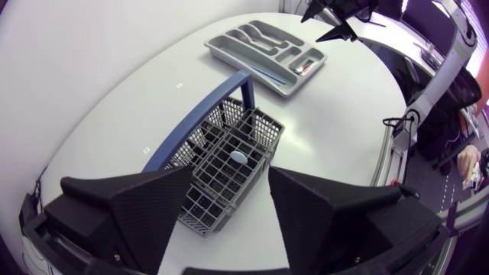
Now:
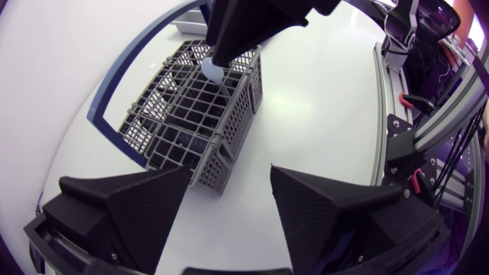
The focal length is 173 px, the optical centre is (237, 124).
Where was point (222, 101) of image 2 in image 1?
[241, 176]
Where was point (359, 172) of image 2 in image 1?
hidden
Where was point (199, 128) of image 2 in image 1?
[219, 197]
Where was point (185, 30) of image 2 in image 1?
[216, 54]
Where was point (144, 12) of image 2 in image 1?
[179, 20]
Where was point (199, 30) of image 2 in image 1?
[230, 63]
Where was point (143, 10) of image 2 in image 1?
[179, 18]
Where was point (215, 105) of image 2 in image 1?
[235, 180]
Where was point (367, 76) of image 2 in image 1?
[372, 151]
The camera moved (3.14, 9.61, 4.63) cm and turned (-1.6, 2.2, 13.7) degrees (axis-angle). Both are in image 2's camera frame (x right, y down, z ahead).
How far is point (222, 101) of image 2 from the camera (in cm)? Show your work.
Match in image 1: (241, 176)
Lens distortion: small
Without the rotation = (241, 176) rotated by (1.6, -2.2, -13.7) degrees = (246, 169)
Parallax in y = 169 - 101 = 68 px
Pixels from centre = 169 - 124 = 45 px
Depth = (focal length · move down - pixels from centre · move ahead) / parallax = (173 · 9.61 - 45 · 4.63) / 68 = (1662.53 - 208.35) / 68 = 1454.18 / 68 = 21.4 cm
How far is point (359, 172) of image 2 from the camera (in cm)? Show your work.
Match in image 1: hidden, so can't triangulate
Depth by eye ≈ 23.6 cm
